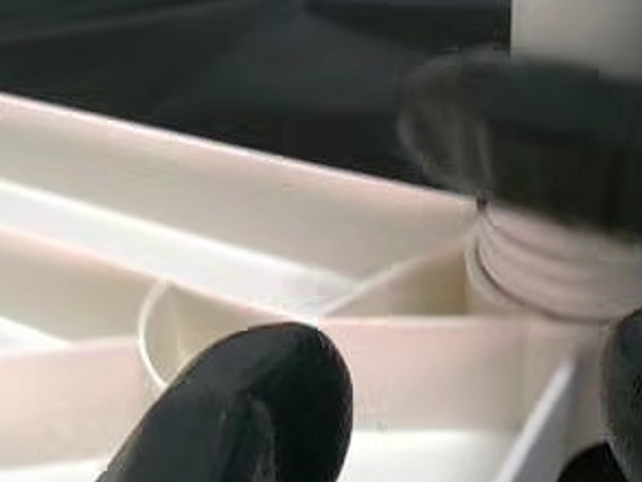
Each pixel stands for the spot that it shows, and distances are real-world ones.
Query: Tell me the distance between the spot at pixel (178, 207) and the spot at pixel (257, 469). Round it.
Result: Roughly 16 cm
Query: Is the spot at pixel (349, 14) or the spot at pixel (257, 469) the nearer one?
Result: The spot at pixel (257, 469)
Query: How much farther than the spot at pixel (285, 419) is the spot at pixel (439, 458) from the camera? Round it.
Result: Roughly 9 cm
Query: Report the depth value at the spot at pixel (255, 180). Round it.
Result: Roughly 21 cm
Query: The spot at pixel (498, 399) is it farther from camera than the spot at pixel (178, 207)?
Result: No
